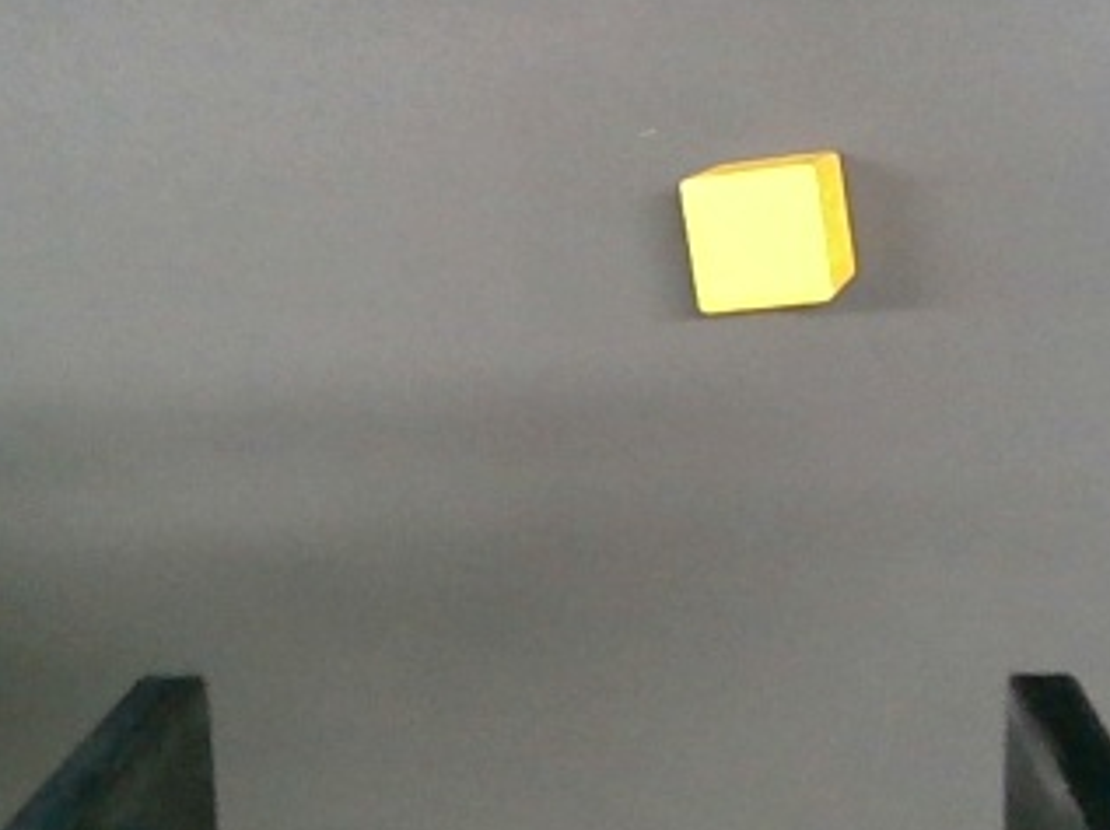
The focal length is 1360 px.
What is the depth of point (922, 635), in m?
0.544
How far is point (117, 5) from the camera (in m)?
0.566
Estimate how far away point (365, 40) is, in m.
0.549
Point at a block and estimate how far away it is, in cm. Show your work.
Position in the image: (768, 222)
Edge pixels: (759, 162), (778, 305)
Size in the image = √((778 − 759)² + (305 − 162)²) = 144 px
True size ≈ 5.1 cm
Depth = focal length × true size / size in the image = 1360 × 5.1 / 144 = 48.2 cm
